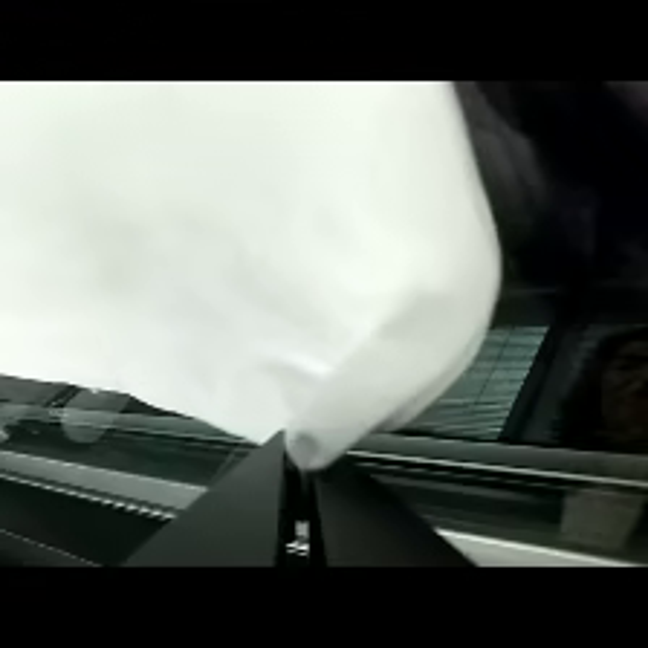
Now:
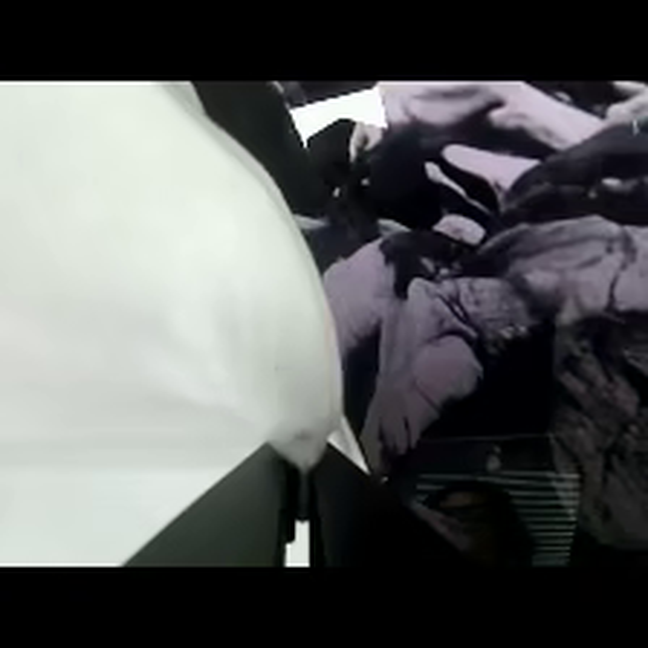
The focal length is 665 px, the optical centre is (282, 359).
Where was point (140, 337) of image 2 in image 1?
out of view
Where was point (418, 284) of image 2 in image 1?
out of view
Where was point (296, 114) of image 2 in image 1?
out of view
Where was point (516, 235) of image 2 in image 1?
out of view
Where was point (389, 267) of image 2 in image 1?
out of view
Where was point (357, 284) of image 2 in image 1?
out of view
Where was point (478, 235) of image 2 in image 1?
out of view
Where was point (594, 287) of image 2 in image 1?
out of view
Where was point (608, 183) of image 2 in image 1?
out of view
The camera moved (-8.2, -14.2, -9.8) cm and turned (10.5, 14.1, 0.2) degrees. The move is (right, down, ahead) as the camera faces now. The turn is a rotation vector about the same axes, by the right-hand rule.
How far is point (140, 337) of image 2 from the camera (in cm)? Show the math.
Match in image 1: out of view, so can't triangulate
Depth by eye ≈ 18.6 cm
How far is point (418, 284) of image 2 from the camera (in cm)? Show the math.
Match in image 1: out of view, so can't triangulate
Depth by eye ≈ 16.7 cm
